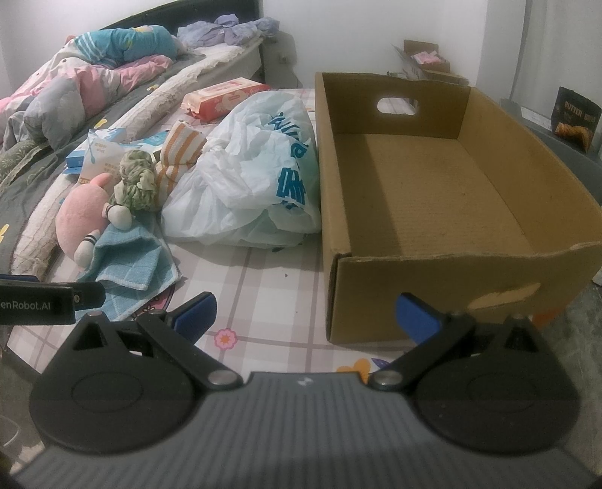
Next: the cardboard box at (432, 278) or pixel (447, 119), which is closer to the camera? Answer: That would be the cardboard box at (432, 278).
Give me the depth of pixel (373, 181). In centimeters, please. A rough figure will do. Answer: 38 centimeters, roughly.
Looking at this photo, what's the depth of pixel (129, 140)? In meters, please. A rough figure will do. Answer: It's about 0.45 meters away.
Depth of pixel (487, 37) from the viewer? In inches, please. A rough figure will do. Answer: Roughly 40 inches from the viewpoint.
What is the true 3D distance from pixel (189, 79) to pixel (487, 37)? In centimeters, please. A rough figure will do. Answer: My estimate is 150 centimeters.
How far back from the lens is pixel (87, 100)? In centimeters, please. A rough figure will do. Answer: Roughly 59 centimeters.
